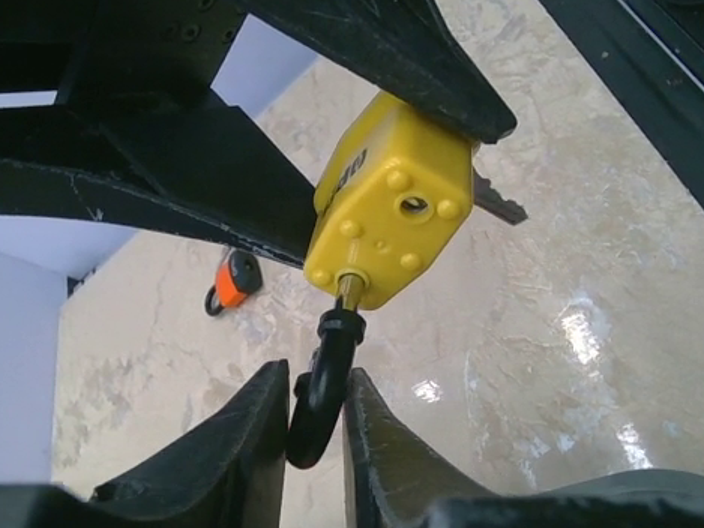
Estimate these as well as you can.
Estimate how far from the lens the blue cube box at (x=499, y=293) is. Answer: I can't find the blue cube box in this picture.
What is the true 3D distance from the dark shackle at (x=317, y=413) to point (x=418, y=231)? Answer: 4 cm.
